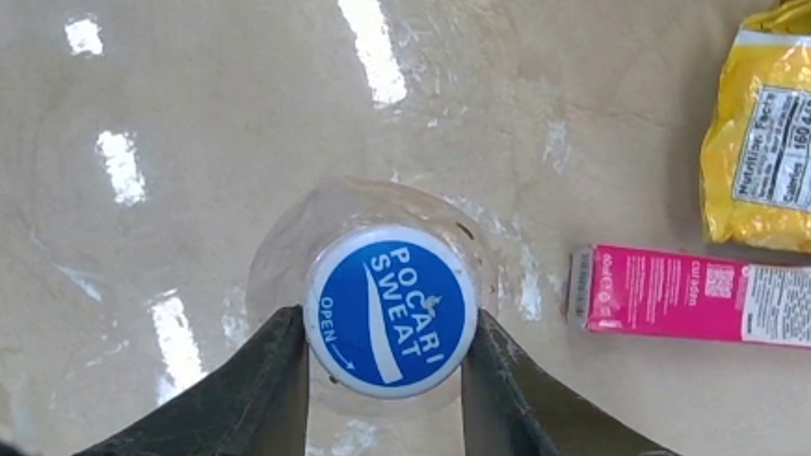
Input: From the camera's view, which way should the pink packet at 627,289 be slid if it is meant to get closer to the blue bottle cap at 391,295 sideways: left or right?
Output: left
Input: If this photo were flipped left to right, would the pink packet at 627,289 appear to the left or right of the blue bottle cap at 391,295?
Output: left
